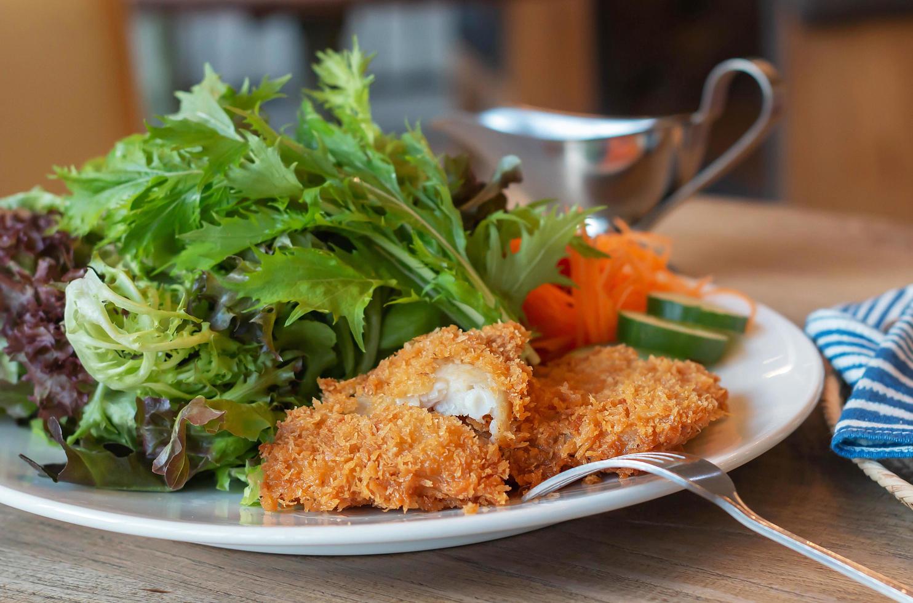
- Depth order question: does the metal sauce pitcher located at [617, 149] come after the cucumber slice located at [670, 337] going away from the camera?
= yes
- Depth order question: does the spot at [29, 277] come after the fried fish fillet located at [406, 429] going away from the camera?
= yes
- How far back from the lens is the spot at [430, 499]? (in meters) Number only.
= 0.365
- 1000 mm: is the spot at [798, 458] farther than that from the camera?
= no
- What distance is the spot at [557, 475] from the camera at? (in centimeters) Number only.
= 36.5
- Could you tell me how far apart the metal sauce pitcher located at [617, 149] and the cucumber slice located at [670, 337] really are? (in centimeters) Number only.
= 15.1
